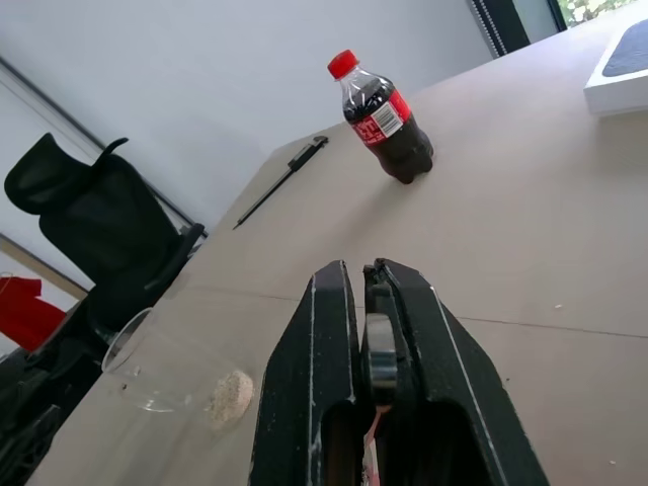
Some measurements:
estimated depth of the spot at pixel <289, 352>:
67 mm.
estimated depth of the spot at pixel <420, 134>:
420 mm.
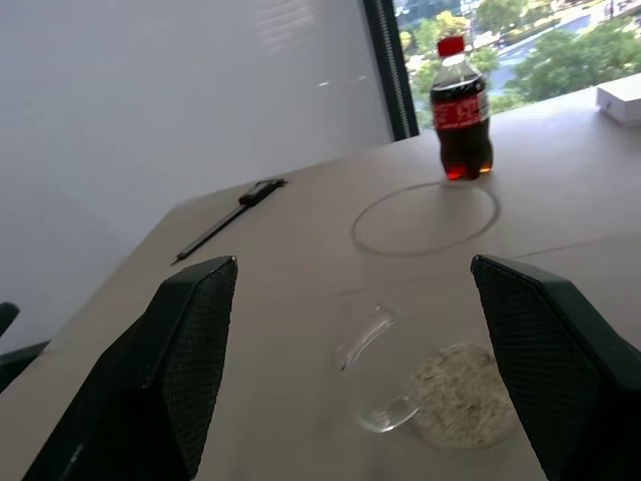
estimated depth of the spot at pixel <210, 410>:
78 mm.
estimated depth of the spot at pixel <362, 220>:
446 mm.
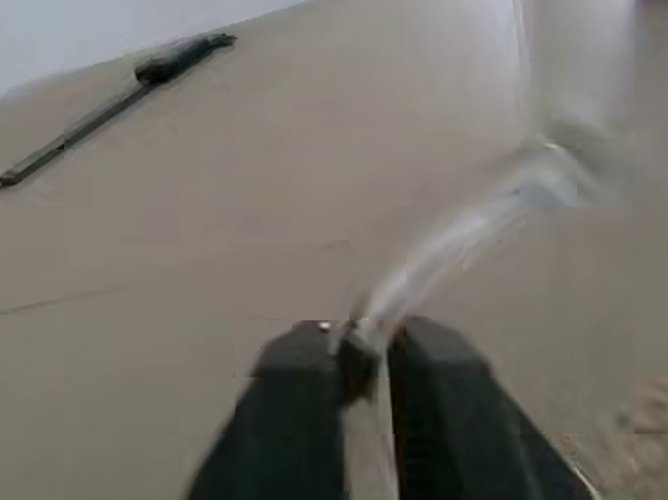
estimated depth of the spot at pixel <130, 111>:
485 mm.
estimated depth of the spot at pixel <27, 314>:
269 mm.
